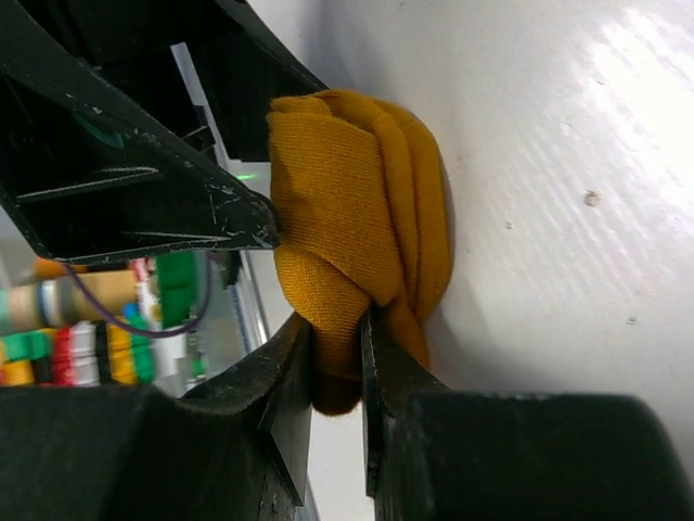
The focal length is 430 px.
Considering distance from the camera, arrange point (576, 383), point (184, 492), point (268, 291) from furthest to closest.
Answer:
1. point (268, 291)
2. point (576, 383)
3. point (184, 492)

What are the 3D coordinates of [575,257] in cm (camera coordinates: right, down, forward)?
(4.6, 0.0, 8.9)

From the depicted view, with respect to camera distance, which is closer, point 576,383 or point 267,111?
point 576,383

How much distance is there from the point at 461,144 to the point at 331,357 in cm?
7.0

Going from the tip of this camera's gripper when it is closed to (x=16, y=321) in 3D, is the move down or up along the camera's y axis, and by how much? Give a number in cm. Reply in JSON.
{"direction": "down", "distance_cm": 26.8}

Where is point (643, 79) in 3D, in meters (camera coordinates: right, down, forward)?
(0.049, -0.030, 0.072)

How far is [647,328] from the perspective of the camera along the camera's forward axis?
0.077m

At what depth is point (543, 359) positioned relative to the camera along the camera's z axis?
0.327ft

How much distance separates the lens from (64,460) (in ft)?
0.100

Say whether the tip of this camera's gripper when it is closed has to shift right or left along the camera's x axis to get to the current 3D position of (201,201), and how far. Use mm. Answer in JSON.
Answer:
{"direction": "left", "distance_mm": 37}

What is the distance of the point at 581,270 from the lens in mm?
87

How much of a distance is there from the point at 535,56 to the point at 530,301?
0.178 ft

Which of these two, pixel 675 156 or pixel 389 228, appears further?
pixel 389 228

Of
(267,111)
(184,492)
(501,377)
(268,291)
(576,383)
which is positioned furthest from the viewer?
(268,291)

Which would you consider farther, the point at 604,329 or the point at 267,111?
the point at 267,111

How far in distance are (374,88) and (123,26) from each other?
0.095m

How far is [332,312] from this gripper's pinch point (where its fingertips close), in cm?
2.9

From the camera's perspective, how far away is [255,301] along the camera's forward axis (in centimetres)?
36.6

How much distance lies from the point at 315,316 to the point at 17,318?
235.2 cm

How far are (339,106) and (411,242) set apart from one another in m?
0.045

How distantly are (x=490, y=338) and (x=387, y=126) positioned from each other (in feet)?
0.216

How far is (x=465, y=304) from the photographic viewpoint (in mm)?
122

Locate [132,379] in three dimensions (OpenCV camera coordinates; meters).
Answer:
(-1.031, 0.558, 1.953)

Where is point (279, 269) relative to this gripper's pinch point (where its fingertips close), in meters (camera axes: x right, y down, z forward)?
(-0.018, -0.015, -0.021)

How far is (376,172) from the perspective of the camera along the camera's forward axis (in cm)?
12.1

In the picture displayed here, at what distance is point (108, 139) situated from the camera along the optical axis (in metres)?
0.118

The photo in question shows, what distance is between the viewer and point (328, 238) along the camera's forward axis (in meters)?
0.118
